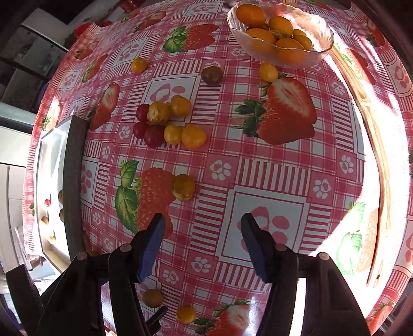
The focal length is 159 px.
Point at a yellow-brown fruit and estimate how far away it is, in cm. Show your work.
Position in the image: (183, 187)
Edges: (180, 201), (186, 174)
Apparent size = sqrt((186 - 180)^2 + (201 - 174)^2) = 28 px
Actual size ≈ 2.3 cm
Distance = focal length * actual size / apparent size = 159 * 2.3 / 28 = 13.1 cm
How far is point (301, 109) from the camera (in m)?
0.126
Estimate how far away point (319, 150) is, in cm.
11.9
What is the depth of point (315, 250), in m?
0.110
